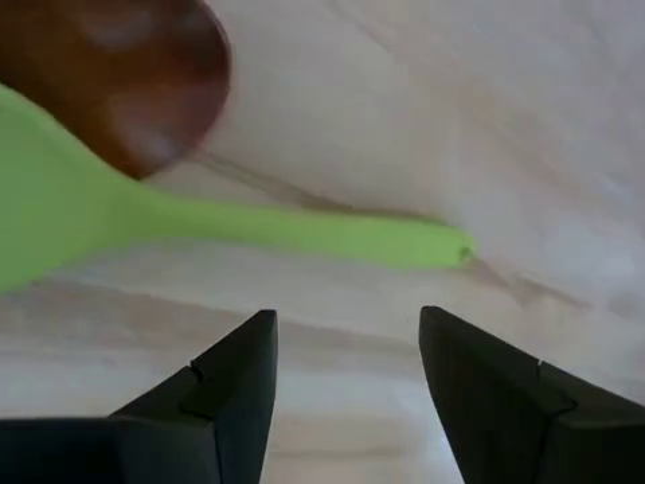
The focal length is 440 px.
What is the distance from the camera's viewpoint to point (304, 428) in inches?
7.95

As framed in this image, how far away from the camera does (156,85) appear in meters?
0.097

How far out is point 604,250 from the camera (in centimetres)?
25.4

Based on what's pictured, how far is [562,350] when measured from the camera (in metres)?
0.298

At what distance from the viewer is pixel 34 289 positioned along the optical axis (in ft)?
0.366

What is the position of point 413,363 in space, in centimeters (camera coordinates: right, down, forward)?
(4.5, 6.1, 21.8)

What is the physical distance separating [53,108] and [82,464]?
0.260 feet

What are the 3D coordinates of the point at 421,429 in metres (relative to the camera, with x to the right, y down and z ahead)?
(0.059, 0.112, 0.260)

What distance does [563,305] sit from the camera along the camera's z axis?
26.6 cm

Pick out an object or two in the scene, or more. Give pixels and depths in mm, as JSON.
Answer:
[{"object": "green spatula", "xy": [74, 222], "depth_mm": 89}]

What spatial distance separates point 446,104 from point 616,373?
348 mm

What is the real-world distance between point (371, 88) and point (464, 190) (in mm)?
64

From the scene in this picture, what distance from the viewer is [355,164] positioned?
142mm

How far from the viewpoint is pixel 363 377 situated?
0.669 feet

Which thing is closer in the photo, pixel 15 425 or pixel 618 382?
pixel 15 425

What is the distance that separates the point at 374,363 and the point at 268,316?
116 millimetres

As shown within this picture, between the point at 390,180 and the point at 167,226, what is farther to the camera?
the point at 390,180

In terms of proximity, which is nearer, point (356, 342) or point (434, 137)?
point (434, 137)
